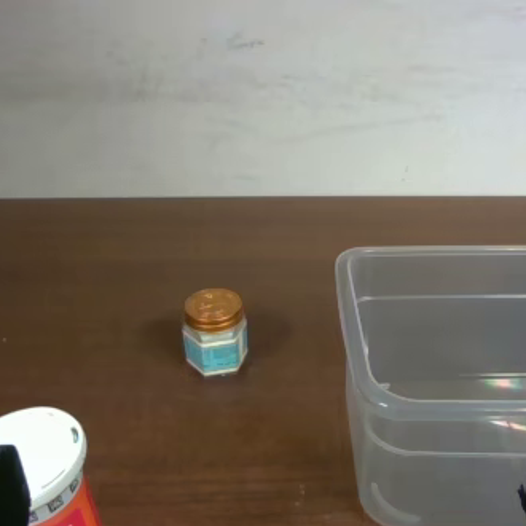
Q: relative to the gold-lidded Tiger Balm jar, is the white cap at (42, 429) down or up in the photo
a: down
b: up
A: a
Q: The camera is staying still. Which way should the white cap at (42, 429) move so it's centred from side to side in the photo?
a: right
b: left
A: a
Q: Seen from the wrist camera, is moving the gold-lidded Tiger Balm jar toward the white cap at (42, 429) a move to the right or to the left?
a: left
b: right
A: a
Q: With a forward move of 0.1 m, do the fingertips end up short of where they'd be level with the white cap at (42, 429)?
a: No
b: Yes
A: a
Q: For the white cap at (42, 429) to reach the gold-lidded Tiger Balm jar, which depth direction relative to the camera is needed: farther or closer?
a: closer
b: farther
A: b
